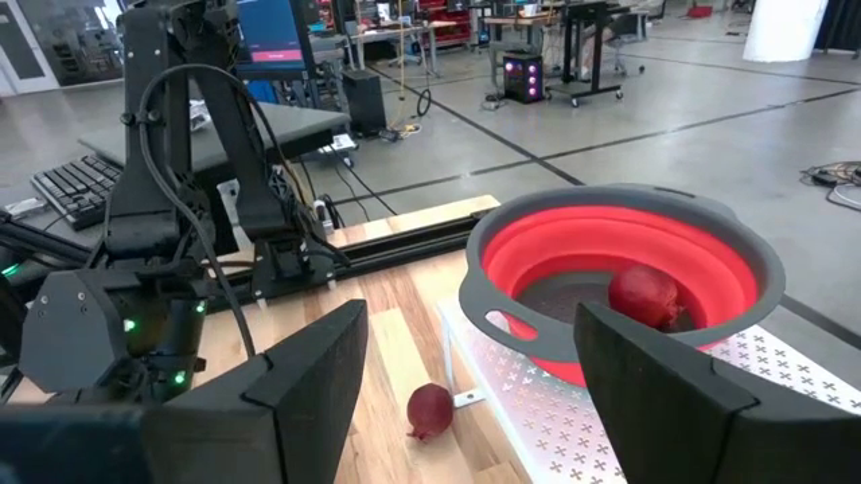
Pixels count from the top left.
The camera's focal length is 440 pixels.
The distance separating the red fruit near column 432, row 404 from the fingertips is 35 centimetres.
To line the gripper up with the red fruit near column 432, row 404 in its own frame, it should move 1 centimetre left and 24 centimetres down.
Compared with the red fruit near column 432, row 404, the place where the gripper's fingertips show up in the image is higher.
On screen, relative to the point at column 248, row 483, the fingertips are higher.
